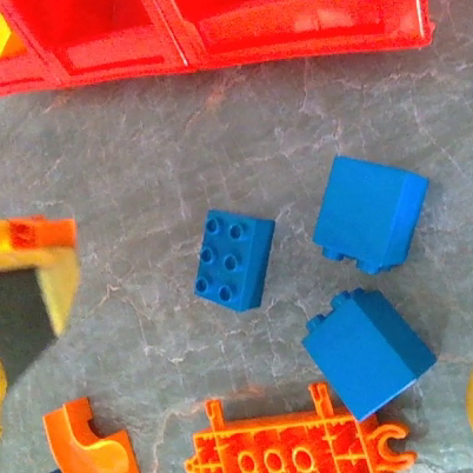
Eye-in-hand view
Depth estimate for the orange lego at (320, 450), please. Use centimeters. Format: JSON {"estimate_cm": 20.2}
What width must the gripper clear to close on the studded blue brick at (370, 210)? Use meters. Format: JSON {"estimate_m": 0.040}
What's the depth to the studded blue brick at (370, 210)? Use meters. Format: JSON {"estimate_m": 0.182}
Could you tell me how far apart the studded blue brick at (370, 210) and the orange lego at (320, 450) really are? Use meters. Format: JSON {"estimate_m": 0.110}
